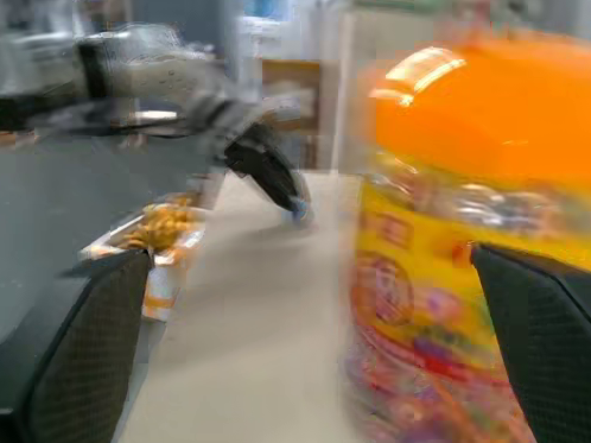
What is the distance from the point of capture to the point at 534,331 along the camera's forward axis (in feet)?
0.26

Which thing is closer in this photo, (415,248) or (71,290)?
(71,290)

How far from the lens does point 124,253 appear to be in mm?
91

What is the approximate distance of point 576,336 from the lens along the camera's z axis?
0.220 feet

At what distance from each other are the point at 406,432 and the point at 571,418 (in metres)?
0.19

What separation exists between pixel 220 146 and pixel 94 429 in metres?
0.40

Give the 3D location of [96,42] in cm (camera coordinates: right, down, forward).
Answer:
(-16.4, -14.8, 38.5)

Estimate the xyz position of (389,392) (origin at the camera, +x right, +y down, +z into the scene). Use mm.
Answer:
(48, 87, 237)

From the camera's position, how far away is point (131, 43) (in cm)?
40.0

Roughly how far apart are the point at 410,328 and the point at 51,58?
1.113 ft

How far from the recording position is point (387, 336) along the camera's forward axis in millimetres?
223

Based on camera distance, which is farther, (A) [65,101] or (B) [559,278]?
(A) [65,101]

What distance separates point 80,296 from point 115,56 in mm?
373

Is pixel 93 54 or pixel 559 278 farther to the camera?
pixel 93 54

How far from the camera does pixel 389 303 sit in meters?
0.21

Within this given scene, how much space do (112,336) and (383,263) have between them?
14.8 cm

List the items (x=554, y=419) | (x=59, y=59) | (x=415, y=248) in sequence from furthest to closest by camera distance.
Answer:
(x=59, y=59) → (x=415, y=248) → (x=554, y=419)

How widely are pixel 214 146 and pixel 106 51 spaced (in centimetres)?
12.5

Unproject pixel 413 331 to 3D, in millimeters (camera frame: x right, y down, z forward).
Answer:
(53, 49, 209)

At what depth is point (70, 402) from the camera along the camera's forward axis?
65mm

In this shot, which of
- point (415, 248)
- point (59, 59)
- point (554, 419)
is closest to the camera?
point (554, 419)

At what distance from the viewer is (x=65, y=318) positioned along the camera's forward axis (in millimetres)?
68

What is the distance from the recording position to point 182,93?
1.396 feet
